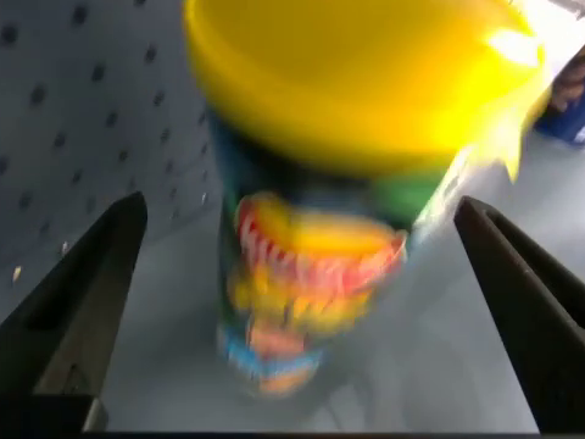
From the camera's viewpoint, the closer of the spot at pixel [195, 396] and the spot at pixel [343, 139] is the spot at pixel [343, 139].
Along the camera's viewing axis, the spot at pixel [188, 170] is 274 millimetres out.
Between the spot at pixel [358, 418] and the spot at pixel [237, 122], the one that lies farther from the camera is the spot at pixel [358, 418].
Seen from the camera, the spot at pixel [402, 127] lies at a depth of 66 millimetres.
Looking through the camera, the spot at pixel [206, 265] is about 278 millimetres away.
